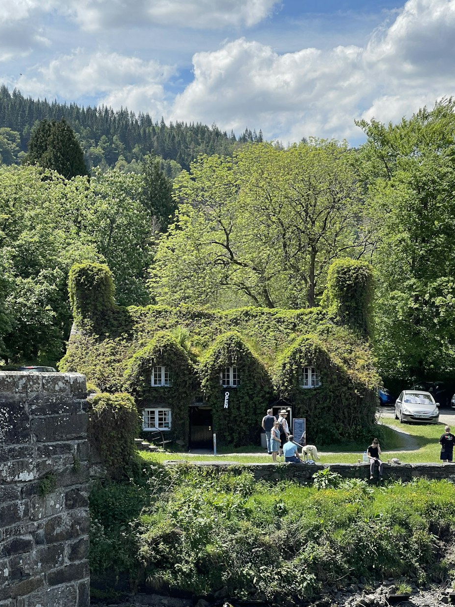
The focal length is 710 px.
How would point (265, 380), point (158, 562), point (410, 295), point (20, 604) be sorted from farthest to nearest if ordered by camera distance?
1. point (410, 295)
2. point (265, 380)
3. point (158, 562)
4. point (20, 604)

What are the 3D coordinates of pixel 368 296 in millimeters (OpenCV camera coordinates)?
(5674, -266, 28567)

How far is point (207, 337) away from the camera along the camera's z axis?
90.6 feet

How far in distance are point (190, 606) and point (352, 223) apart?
82.0 ft

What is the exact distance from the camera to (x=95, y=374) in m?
25.3

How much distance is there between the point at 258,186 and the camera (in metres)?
37.4

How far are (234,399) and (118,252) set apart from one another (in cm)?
1851

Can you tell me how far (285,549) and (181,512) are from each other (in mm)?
2827

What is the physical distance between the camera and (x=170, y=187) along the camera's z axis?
213 feet

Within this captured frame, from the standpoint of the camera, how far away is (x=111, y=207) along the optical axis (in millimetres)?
42462

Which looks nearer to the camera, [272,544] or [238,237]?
[272,544]

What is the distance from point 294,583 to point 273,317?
12838mm

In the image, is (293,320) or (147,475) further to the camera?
(293,320)

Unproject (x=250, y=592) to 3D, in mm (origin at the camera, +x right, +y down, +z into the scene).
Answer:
(555, 7033, 17223)

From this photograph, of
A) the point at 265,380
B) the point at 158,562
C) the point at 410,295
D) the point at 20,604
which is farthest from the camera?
the point at 410,295

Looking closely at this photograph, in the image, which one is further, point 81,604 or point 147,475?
point 147,475

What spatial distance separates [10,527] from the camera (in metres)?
7.01

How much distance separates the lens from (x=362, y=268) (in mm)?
28643

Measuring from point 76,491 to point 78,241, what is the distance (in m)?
32.5

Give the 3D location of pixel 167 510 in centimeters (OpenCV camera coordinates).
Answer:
(-157, 536, 1835)

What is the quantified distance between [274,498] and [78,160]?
47.0 metres

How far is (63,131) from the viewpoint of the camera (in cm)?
6042

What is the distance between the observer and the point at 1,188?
38.7 metres
